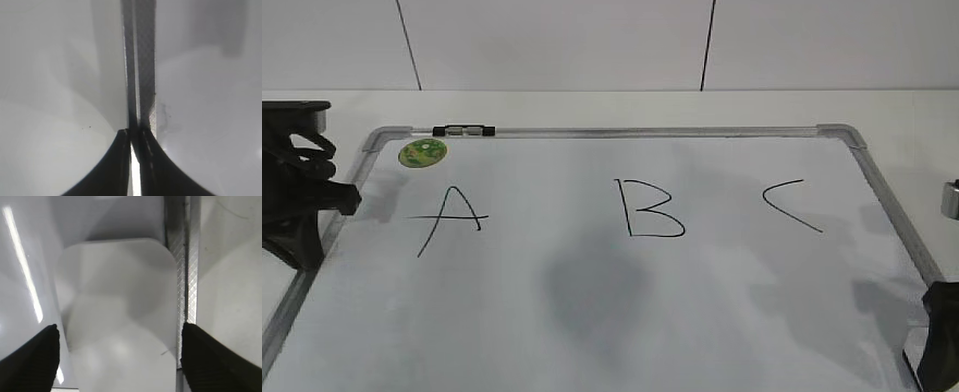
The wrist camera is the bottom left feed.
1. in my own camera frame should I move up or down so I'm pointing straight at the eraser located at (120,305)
Up from the camera's view.
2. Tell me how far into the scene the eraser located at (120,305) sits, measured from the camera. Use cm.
The eraser located at (120,305) sits about 11.3 cm away.
